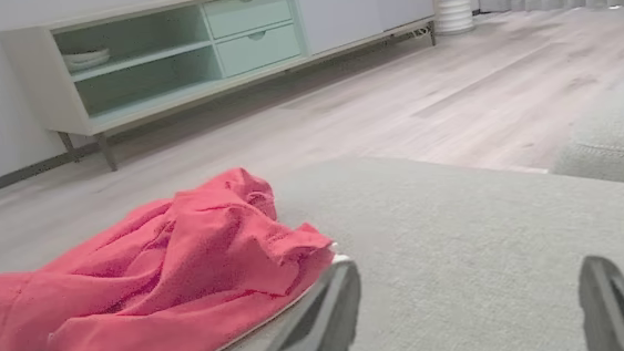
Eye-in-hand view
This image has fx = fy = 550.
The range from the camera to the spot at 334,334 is 3.8 inches.
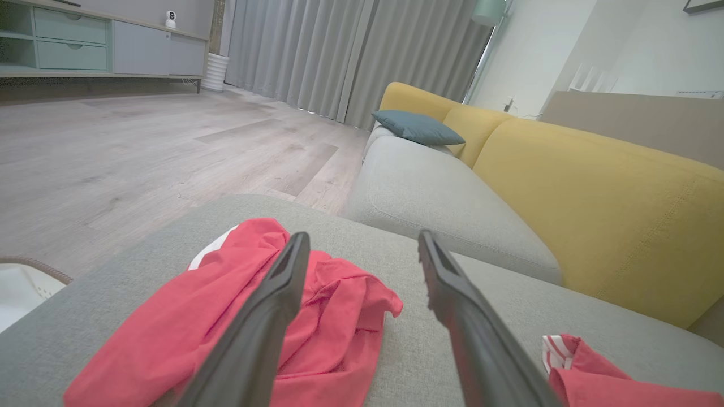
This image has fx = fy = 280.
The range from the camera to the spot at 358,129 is 139.6 inches.
